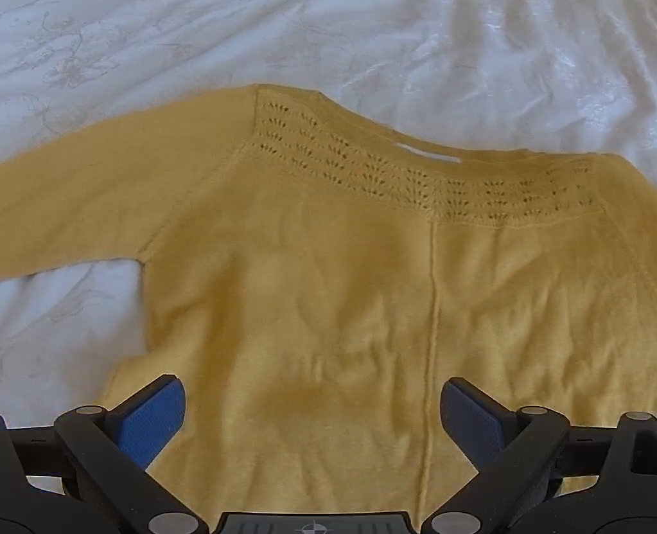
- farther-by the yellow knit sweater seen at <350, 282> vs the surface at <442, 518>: 25 centimeters
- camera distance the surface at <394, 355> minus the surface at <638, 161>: -12 centimeters
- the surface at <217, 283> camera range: 31 centimeters
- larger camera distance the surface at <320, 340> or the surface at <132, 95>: The surface at <132, 95>
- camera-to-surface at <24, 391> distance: 26 centimeters
